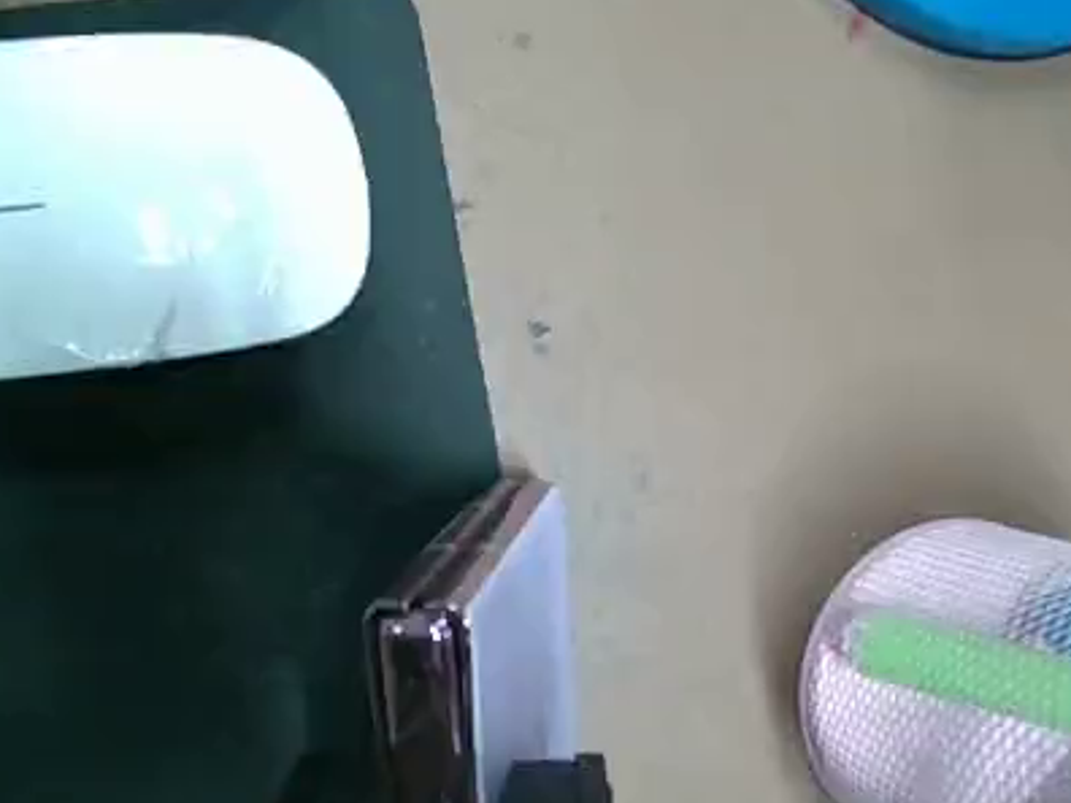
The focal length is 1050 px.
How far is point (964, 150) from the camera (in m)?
0.243
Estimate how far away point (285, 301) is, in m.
0.194
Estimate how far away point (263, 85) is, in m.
0.189
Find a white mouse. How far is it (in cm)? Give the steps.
Position in the image: (50, 206)
Endpoints: (26, 42), (61, 370)
Size in pixels = sqrt((61 - 26)**2 + (370 - 42)**2) = 330 px
Actual size ~ 5.6 cm
Depth = focal length * actual size / size in pixels = 1050 * 5.6 / 330 = 17.8 cm
